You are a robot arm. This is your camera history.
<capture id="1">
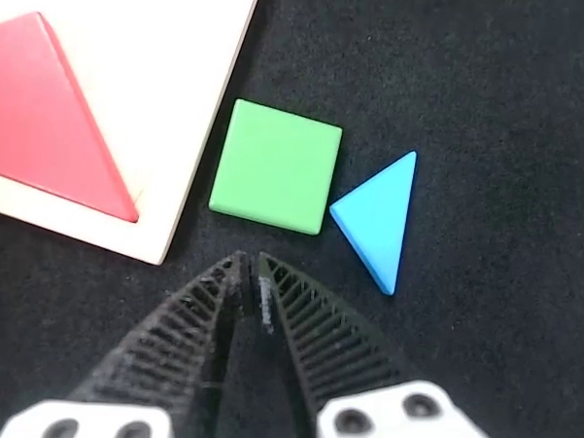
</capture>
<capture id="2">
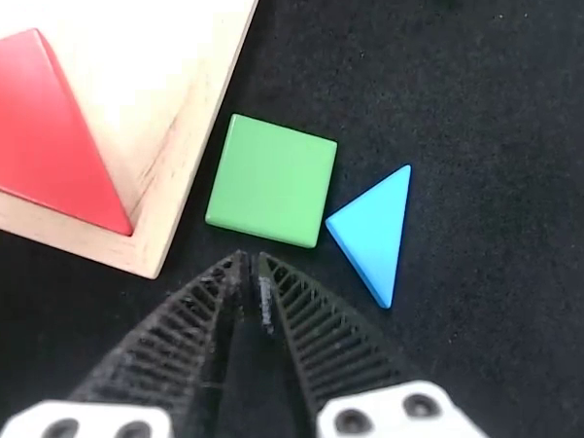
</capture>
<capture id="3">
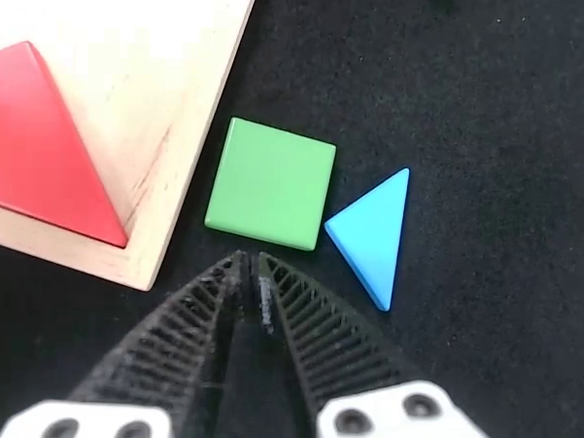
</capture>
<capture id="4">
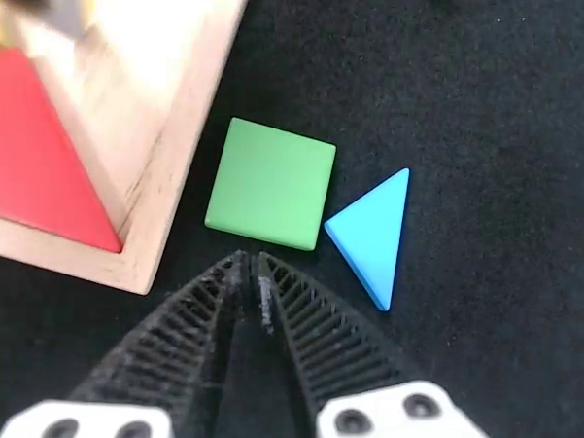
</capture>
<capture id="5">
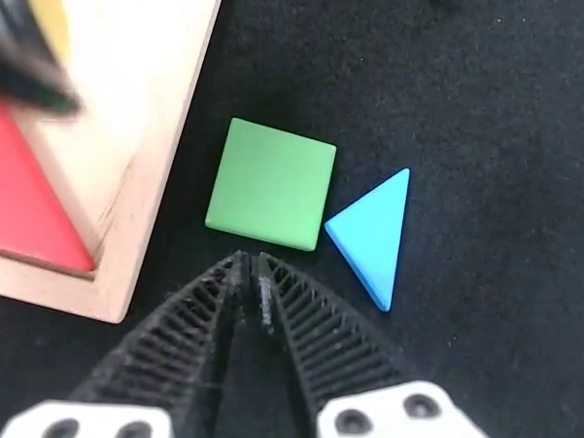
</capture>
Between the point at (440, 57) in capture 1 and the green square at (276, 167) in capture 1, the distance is 7.7 cm.
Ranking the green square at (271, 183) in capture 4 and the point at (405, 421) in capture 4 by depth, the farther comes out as the green square at (271, 183) in capture 4.
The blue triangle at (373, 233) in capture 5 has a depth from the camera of 15.0 cm.
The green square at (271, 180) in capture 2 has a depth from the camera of 14.4 cm.
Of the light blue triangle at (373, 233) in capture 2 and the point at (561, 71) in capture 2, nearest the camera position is the light blue triangle at (373, 233) in capture 2.
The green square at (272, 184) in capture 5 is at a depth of 14.5 cm.
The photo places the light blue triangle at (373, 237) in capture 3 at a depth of 14.9 cm.
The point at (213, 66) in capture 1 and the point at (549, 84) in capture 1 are 12.7 cm apart.
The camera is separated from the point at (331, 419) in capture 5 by 7.5 cm.
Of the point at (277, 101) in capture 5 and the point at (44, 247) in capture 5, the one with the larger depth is the point at (277, 101) in capture 5.
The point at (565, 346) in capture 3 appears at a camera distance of 16.5 cm.
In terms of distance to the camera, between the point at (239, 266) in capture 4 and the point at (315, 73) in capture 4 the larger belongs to the point at (315, 73) in capture 4.
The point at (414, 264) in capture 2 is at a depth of 15.9 cm.
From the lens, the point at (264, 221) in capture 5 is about 14.3 cm away.
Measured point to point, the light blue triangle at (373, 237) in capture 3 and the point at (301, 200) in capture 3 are 2.8 cm apart.
